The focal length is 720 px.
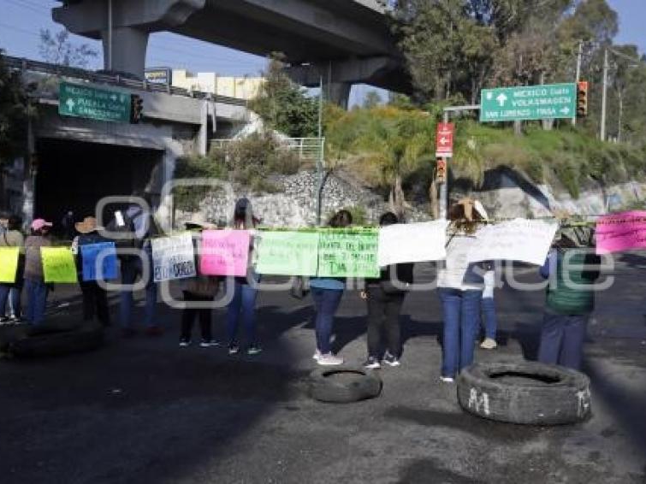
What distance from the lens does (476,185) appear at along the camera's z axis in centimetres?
3664

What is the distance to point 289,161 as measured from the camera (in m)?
35.1

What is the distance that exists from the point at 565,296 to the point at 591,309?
0.34 meters

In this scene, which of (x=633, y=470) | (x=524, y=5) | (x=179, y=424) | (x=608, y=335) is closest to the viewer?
(x=633, y=470)

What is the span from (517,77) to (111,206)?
26.0 m

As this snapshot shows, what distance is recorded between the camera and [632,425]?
5.97 metres

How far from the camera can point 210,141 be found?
37589 millimetres

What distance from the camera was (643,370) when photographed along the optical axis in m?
8.01

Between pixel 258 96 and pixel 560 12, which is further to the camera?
pixel 560 12

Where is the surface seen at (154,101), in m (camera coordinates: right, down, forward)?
(-7.67, -6.41, 33.12)

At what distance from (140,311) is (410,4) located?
37390 mm

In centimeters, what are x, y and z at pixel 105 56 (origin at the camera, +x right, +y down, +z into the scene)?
(-1157, -987, 3880)

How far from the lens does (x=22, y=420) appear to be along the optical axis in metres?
6.16

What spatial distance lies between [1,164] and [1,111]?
6.08 ft

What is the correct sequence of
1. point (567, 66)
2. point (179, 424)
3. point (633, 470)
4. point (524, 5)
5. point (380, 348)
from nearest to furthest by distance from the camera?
point (633, 470) < point (179, 424) < point (380, 348) < point (524, 5) < point (567, 66)

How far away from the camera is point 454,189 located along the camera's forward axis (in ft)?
120

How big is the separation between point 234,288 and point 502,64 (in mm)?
38849

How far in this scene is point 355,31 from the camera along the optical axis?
49.9 m

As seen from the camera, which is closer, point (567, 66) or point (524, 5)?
point (524, 5)

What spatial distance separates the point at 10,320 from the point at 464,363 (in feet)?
24.3

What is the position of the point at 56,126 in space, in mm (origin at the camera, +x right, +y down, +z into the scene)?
(-10511, -4532, 28726)

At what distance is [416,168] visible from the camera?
106ft

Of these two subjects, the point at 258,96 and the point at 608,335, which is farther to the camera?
the point at 258,96
